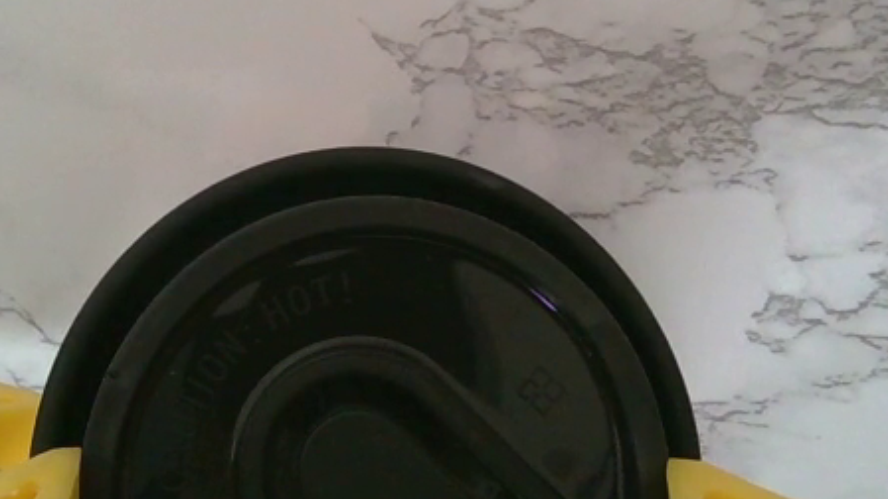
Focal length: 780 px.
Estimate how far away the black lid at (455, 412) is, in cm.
9.7
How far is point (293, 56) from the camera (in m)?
0.191
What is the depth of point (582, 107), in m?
0.167
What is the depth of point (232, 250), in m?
0.093
